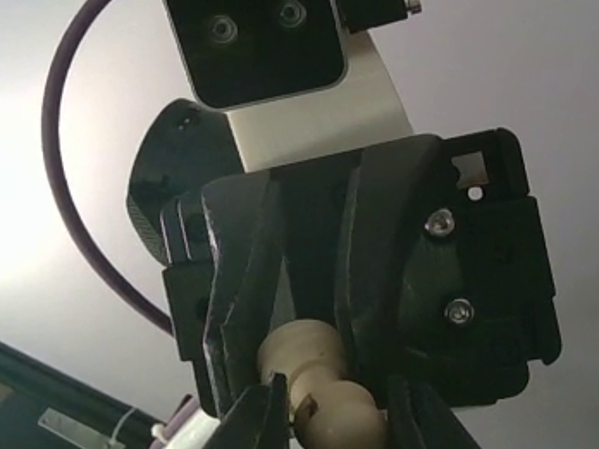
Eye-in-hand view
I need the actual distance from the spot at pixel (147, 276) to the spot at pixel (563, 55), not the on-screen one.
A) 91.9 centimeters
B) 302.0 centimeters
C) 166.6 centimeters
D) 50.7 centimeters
D)
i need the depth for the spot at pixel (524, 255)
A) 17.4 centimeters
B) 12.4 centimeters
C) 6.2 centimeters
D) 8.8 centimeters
A)
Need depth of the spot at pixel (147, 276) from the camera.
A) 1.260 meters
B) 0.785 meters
B)
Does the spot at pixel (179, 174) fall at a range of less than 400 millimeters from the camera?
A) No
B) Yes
B)
